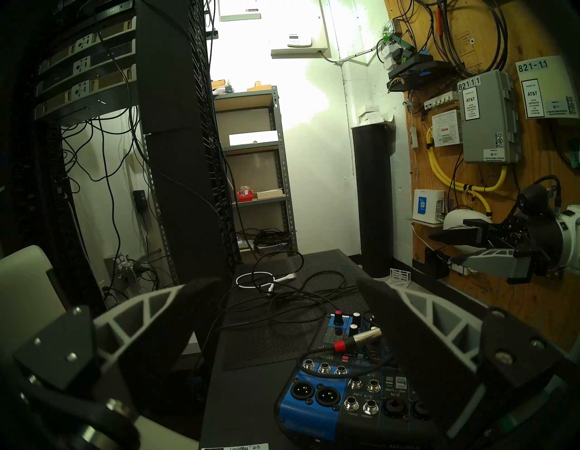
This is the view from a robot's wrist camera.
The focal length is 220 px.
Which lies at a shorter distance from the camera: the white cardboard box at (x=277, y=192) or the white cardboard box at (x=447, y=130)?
The white cardboard box at (x=447, y=130).
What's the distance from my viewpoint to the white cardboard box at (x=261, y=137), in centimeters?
Approximately 149.1 cm.
